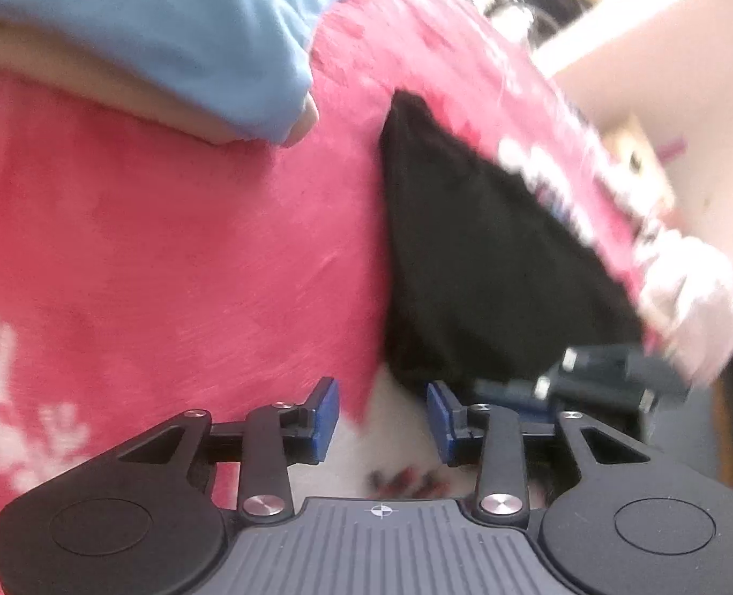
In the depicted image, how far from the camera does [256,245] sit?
182mm

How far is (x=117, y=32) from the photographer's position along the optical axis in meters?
0.109

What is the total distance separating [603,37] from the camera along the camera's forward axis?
1.214 m

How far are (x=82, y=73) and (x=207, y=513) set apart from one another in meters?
0.173

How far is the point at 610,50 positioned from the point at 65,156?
1.908 m

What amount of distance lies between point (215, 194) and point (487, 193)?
20.7 centimetres

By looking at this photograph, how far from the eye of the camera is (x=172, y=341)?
146 mm

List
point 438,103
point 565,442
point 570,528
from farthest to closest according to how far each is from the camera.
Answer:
point 438,103 > point 565,442 > point 570,528

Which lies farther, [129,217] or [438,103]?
[438,103]

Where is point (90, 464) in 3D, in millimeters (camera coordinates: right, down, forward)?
(-58, 35, 63)

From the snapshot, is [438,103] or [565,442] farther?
[438,103]

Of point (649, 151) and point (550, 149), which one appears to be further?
point (649, 151)

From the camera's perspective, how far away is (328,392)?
0.130 m

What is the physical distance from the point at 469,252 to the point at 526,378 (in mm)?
92

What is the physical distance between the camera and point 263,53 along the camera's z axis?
0.465ft

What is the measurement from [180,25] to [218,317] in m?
0.125

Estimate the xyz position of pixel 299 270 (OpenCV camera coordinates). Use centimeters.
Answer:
(-3.2, -1.3, 19.0)

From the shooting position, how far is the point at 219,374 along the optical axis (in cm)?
15.2

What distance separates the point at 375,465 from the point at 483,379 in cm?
8.3

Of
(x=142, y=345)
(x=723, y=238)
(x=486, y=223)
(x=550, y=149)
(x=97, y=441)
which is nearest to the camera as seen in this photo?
(x=97, y=441)

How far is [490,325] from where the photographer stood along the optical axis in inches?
9.53

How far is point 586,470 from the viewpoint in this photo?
6.5 centimetres

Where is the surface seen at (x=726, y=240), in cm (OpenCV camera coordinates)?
(154.3, -24.1, 118.6)
